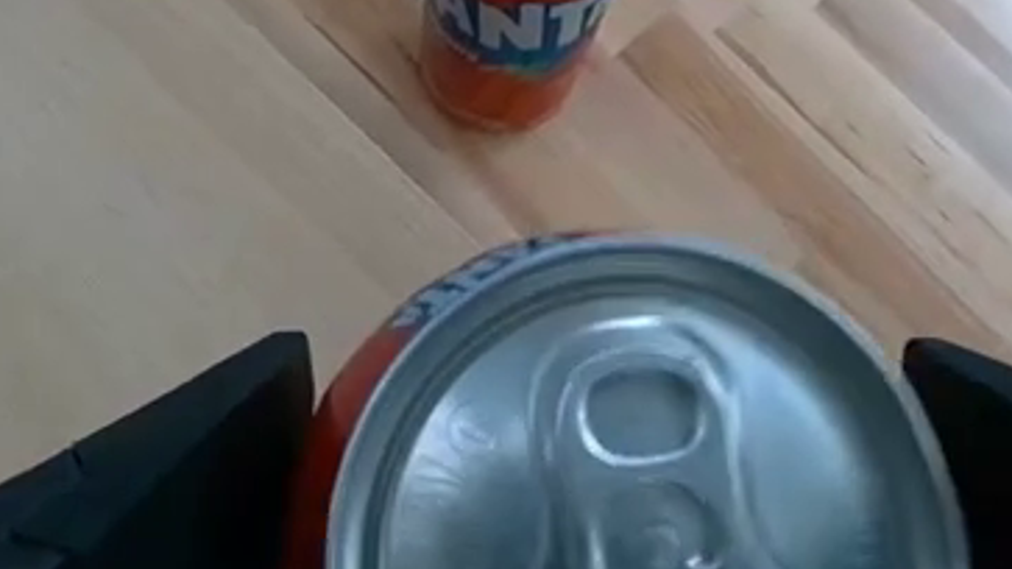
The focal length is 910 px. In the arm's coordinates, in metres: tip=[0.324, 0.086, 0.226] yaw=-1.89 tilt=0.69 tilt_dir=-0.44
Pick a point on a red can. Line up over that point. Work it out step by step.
Red can: pixel (609, 481)
Where the gripper would land: (630, 369)
Error right in the image: about -0.008 m
Error up in the image: about -0.014 m
Image right, in the arm's axes = (cos(yaw), sin(yaw)) = (cos(-1.89), sin(-1.89)) = (-0.314, -0.949)
Image up, in the arm's axes = (-sin(yaw), cos(yaw)) = (0.949, -0.314)
Move = error right * image right + error up * image up = -0.008 * (-0.314, -0.949) + (-0.014) * (0.949, -0.314) = (-0.011, 0.012) m
Goal = tip + move = (0.324, 0.086) + (-0.011, 0.012) = (0.313, 0.098) m
Length of the move = sqrt((-0.011)^2 + 0.012^2) = 0.016 m
Already lined up (within 0.02 m)? 0.016 < 0.02, so yes
